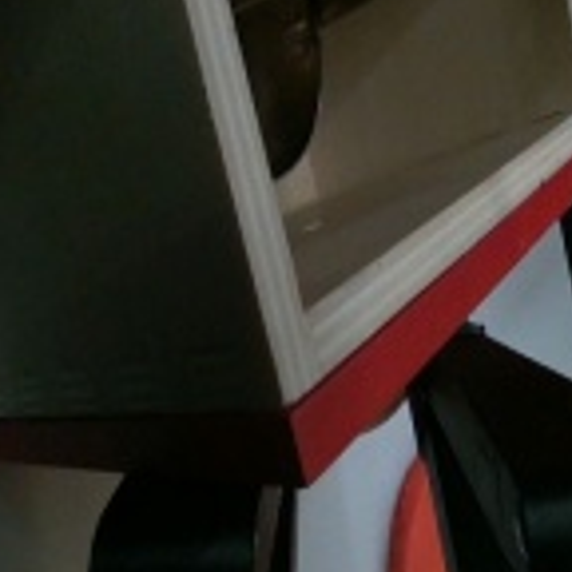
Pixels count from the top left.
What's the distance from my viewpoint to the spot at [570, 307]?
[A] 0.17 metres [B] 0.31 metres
B
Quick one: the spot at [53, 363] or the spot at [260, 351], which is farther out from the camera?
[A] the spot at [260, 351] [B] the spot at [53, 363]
B
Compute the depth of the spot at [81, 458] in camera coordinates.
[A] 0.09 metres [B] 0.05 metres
A
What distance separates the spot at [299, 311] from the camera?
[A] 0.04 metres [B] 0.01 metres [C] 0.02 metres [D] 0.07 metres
D
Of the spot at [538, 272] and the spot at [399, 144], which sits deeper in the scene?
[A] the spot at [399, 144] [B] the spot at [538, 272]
B
